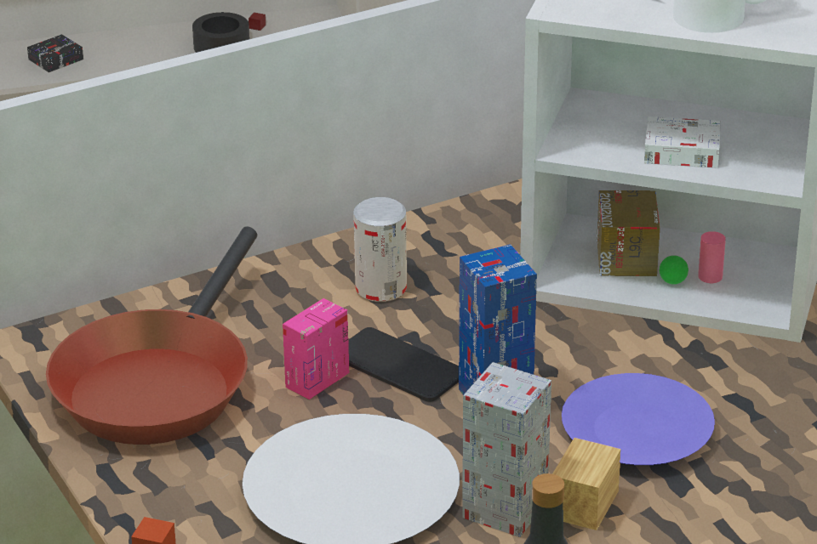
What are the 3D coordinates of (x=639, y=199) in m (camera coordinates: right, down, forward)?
(0.298, -0.094, 2.992)

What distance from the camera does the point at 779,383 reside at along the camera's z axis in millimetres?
2806

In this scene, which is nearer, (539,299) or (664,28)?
(664,28)

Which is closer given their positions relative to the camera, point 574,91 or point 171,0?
point 574,91

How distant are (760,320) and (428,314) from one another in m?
0.415

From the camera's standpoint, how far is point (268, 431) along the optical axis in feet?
8.971

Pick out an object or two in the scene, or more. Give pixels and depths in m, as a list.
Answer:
- block (588, 481): 2.554 m

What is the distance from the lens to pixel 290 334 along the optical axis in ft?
9.033

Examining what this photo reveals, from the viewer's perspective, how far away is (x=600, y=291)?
2949 millimetres

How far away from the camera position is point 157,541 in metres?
2.512

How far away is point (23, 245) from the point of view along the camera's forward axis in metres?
2.926

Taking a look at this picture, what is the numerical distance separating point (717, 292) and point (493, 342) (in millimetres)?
391

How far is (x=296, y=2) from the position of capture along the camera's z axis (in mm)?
4776

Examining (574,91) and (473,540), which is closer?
(473,540)

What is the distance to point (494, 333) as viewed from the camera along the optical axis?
8.806 feet

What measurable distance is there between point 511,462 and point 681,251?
610 mm

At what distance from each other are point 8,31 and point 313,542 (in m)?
2.364

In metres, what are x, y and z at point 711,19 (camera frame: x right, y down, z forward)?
(0.353, -0.294, 2.702)
